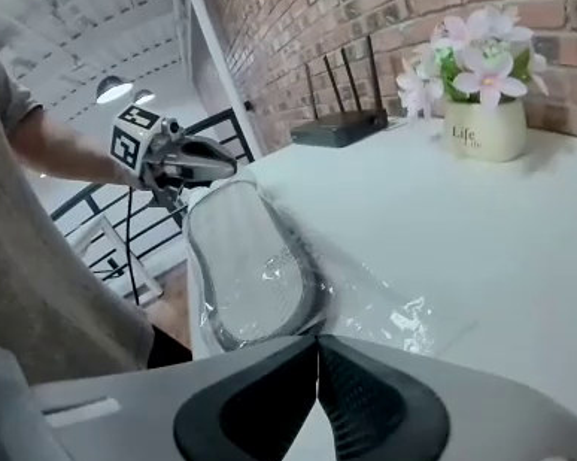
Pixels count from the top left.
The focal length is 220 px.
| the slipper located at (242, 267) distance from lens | 0.249 metres |
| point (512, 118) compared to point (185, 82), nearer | point (512, 118) |
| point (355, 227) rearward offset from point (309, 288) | 0.044 metres |
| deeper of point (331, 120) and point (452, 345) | point (331, 120) |
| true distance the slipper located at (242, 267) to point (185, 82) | 5.333 metres |
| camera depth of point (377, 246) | 0.198 metres |
